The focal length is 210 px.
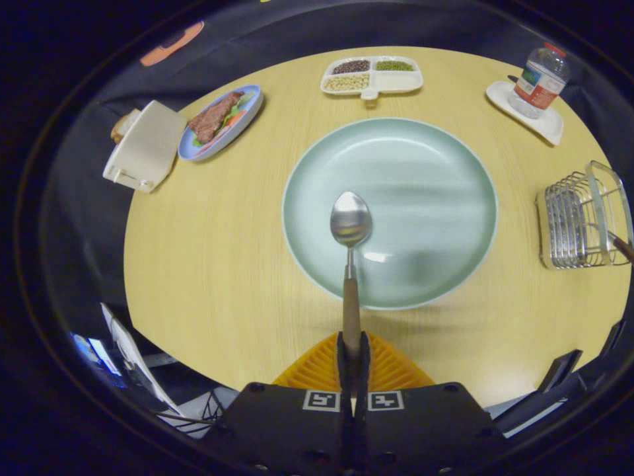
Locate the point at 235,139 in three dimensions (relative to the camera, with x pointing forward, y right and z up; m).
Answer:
(0.303, -0.147, 0.187)

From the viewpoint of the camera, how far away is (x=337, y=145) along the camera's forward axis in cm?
20.8

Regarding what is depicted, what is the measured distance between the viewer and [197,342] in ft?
0.859

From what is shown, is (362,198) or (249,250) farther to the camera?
(249,250)

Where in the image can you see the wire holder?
[575,222]

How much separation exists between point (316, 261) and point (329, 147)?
13.6cm

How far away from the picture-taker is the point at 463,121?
0.182m

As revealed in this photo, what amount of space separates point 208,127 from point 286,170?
225 mm

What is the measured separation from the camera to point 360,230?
18.6 cm

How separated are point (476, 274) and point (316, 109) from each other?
319 millimetres

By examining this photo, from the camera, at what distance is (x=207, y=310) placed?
0.259 metres

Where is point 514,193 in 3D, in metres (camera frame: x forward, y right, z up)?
(0.147, 0.204, 0.058)

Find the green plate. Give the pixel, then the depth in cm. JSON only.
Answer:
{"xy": [434, 171], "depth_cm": 17.9}

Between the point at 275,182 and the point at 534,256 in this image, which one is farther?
the point at 275,182

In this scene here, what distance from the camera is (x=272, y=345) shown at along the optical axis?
0.212m

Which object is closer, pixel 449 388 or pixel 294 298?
pixel 449 388

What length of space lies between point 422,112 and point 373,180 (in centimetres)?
14.3

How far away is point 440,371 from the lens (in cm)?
14.3

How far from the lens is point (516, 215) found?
14.4 cm
